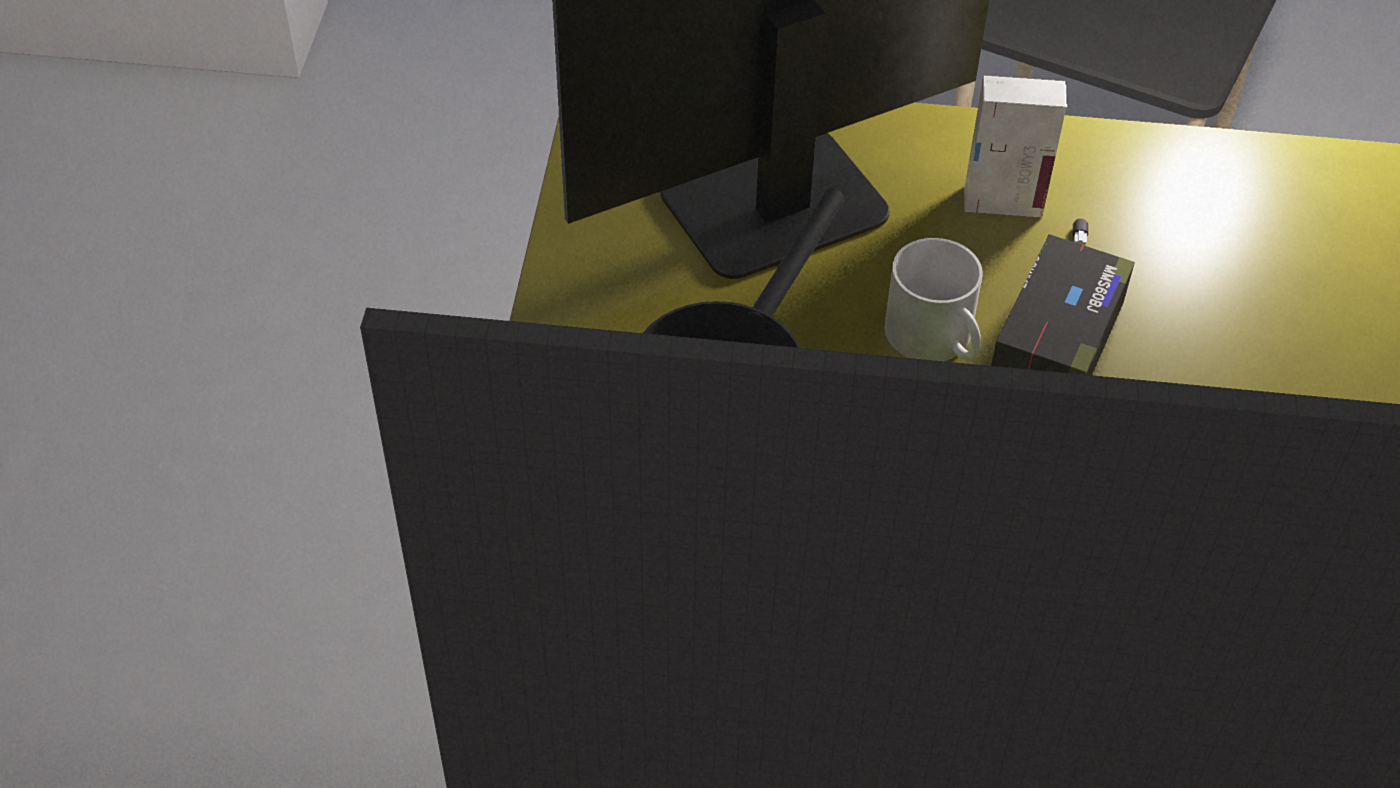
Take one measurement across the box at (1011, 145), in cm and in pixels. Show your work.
Real size ≈ 9.1 cm
Edges: (972, 139), (1055, 153)
Size in the image = √((1055 − 972)² + (153 − 139)²) = 84 px
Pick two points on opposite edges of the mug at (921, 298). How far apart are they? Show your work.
Real size ≈ 9.0 cm
Edges: (888, 298), (977, 300)
Size in the image = √((977 − 888)² + (300 − 298)²) = 89 px
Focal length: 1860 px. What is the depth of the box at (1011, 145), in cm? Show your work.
Depth = focal length × real size / size in the image = 1860 × 9.1 / 84 = 201.5 cm
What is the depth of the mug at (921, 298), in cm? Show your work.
Depth = focal length × real size / size in the image = 1860 × 9.0 / 89 = 188.1 cm
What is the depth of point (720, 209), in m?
2.059
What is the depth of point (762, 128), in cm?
196.3
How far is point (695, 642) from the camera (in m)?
1.647
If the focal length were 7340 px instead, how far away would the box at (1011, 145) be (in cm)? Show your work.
Depth = focal length × real size / size in the image = 7340 × 9.1 / 84 = 795.2 cm
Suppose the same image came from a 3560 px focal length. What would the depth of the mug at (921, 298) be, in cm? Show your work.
Depth = focal length × real size / size in the image = 3560 × 9.0 / 89 = 360.0 cm
